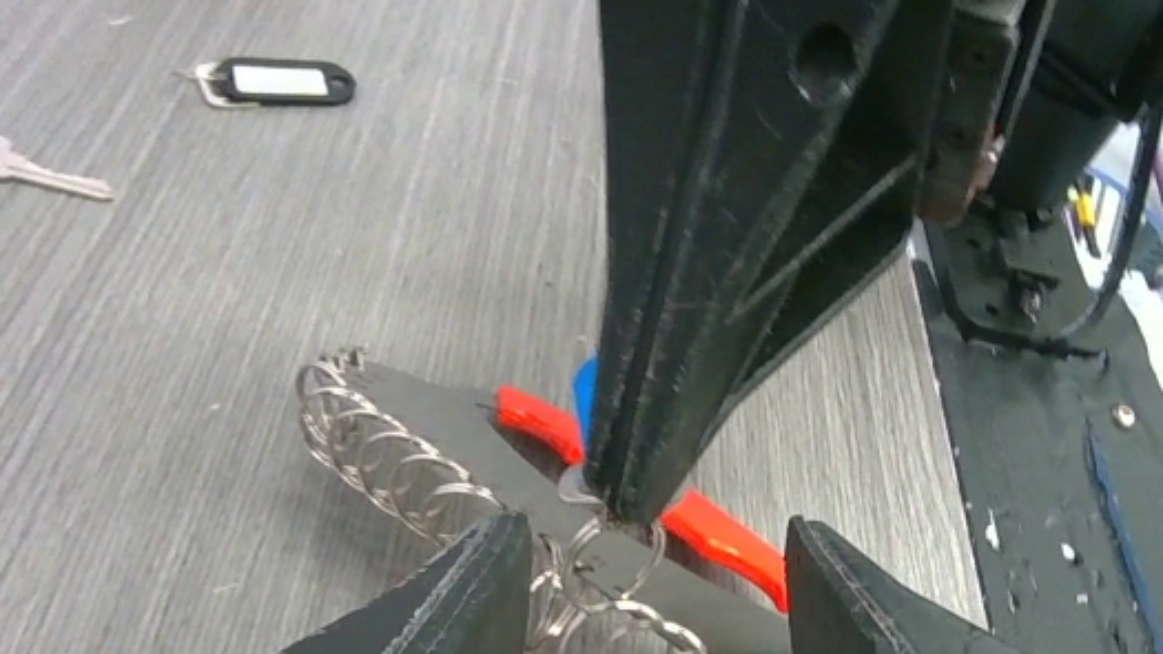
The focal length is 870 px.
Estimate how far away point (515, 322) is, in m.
0.283
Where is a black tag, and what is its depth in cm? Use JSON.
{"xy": [260, 80], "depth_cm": 31.1}
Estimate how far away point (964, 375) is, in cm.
32.8
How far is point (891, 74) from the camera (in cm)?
13.4
